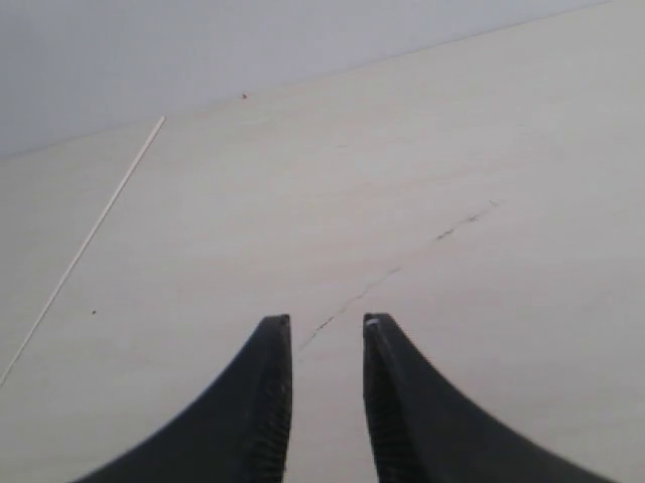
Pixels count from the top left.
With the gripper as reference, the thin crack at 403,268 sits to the right.
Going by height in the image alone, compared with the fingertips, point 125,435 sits lower.
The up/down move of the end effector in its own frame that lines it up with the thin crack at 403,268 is 0.085 meters down.
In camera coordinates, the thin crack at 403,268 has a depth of 0.353 meters.
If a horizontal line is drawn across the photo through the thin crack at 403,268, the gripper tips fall below it.
